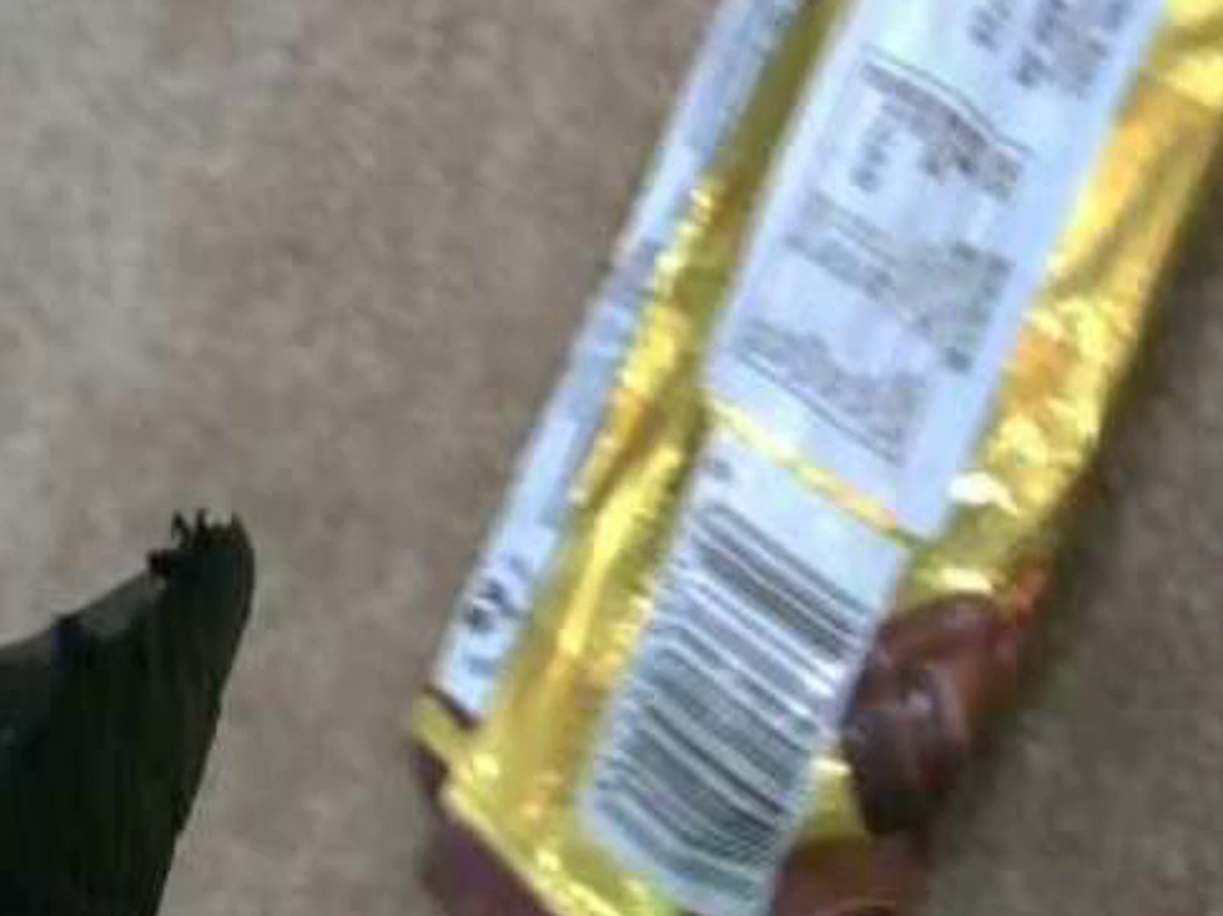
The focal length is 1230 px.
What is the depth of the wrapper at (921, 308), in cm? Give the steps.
Actual span ≈ 6.4 cm
Edge pixels: (648, 193), (1119, 391)
Apparent span = √((1119 - 648)² + (391 - 193)²) = 511 px
Depth = focal length · actual span / apparent span = 1230 · 6.4 / 511 = 15.4 cm
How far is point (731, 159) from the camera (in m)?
0.16
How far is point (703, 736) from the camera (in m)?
0.14
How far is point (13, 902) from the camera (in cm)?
8.3
